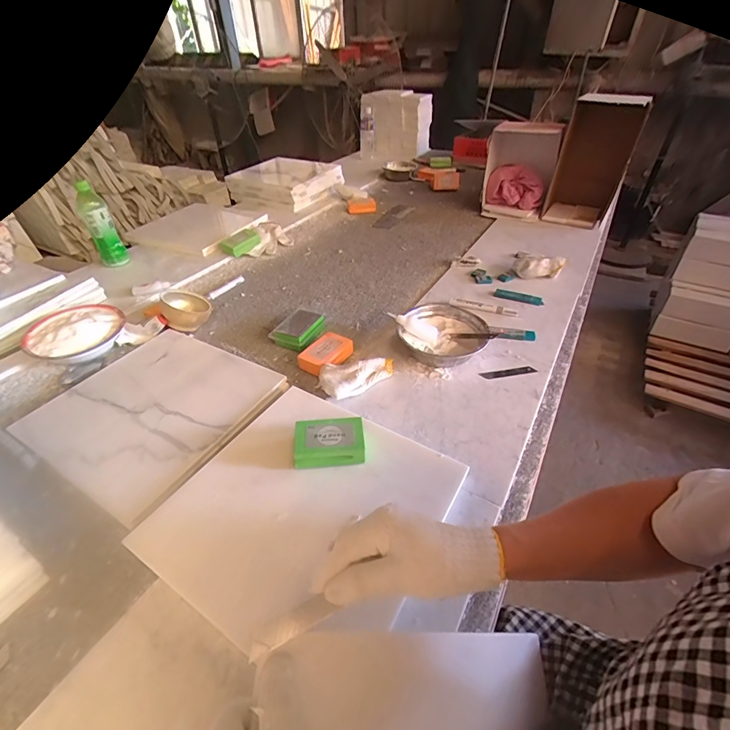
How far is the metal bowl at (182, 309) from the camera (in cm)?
80.7
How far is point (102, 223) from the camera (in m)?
0.94
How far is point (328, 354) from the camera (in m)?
0.70
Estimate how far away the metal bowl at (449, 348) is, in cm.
72.2
